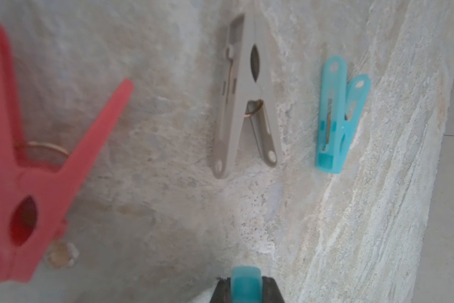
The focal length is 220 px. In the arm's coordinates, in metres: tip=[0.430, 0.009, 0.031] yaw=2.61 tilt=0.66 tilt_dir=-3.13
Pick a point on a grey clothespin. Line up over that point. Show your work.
Grey clothespin: pixel (247, 93)
Going straight down, the gripper lands at: (231, 270)
Gap right in the image ≈ -0.002 m
Gap up in the image ≈ 0.077 m
Image right, in the arm's axes = (cos(yaw), sin(yaw)) = (cos(2.61), sin(2.61)) = (-0.862, 0.507)
Image up, in the arm's axes = (-sin(yaw), cos(yaw)) = (-0.507, -0.862)
Move = gap right · image right + gap up · image up = -0.002 · (-0.862, 0.507) + 0.077 · (-0.507, -0.862) = (-0.037, -0.067) m
Goal = tip + move = (0.430, 0.009) + (-0.037, -0.067) = (0.393, -0.058) m
Distance to move = √((-0.037)² + (-0.067)²) = 0.077 m
Lined up before the move (within 0.02 m)? 0.077 ≥ 0.02, so no
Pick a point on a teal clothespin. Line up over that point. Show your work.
Teal clothespin: pixel (343, 97)
Going straight down, the gripper lands at: (231, 270)
Gap right in the image ≈ 0.060 m
Gap up in the image ≈ 0.079 m
Image right, in the arm's axes = (cos(yaw), sin(yaw)) = (cos(2.61), sin(2.61)) = (-0.862, 0.507)
Image up, in the arm's axes = (-sin(yaw), cos(yaw)) = (-0.507, -0.862)
Move = gap right · image right + gap up · image up = 0.060 · (-0.862, 0.507) + 0.079 · (-0.507, -0.862) = (-0.092, -0.038) m
Goal = tip + move = (0.430, 0.009) + (-0.092, -0.038) = (0.338, -0.029) m
Distance to move = √((-0.092)² + (-0.038)²) = 0.100 m
Lined up before the move (within 0.02 m)? 0.100 ≥ 0.02, so no
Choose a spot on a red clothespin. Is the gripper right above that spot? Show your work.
Red clothespin: pixel (29, 190)
Going straight down, the gripper lands at: (231, 270)
Gap right in the image ≈ -0.064 m
Gap up in the image ≈ 0.049 m
Image right, in the arm's axes = (cos(yaw), sin(yaw)) = (cos(2.61), sin(2.61)) = (-0.862, 0.507)
Image up, in the arm's axes = (-sin(yaw), cos(yaw)) = (-0.507, -0.862)
Move = gap right · image right + gap up · image up = -0.064 · (-0.862, 0.507) + 0.049 · (-0.507, -0.862) = (0.030, -0.075) m
Goal = tip + move = (0.430, 0.009) + (0.030, -0.075) = (0.460, -0.066) m
Distance to move = √(0.030² + (-0.075)²) = 0.081 m
Lined up (within 0.02 m)? 0.081 ≥ 0.02, so no
